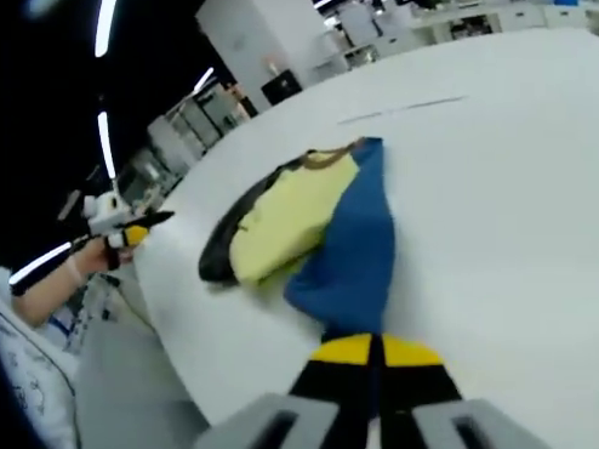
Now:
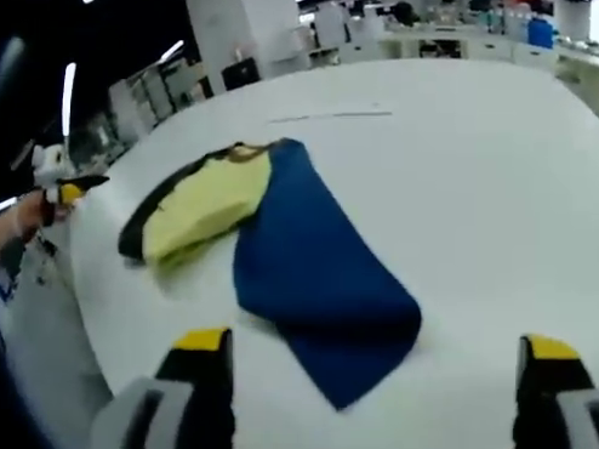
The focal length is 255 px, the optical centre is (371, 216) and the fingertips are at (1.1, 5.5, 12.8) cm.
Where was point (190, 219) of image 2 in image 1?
[282, 232]
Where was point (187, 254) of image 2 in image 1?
[284, 268]
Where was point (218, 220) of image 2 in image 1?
[315, 228]
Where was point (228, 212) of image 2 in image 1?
[323, 219]
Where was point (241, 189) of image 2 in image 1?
[330, 194]
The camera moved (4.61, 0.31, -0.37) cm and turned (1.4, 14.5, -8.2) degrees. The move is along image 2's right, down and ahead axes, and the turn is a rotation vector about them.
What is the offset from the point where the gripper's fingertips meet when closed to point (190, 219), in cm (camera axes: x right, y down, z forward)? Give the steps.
Match in image 1: (282, 232)
Lens distortion: too large to triangulate
Depth ≈ 23.7 cm
Right of the camera ≈ -20.5 cm
Down from the camera ≈ 0.3 cm
From the fingertips = (right, down, depth) − fingertips = (-20.5, 0.3, 23.7) − (1.1, 5.5, 12.8) = (-21.6, -5.2, 10.9) cm
If I closed now, would that point be between the fingertips? no
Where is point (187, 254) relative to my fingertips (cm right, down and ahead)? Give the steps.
Match in image 1: (284, 268)
Lens distortion: too large to triangulate
Depth ≈ 23.5 cm
Right of the camera ≈ -21.2 cm
Down from the camera ≈ 4.4 cm
From the fingertips = (right, down, depth) − fingertips = (-21.2, 4.4, 23.5) − (1.1, 5.5, 12.8) = (-22.3, -1.1, 10.7) cm
If I closed now, would that point be between the fingertips? no
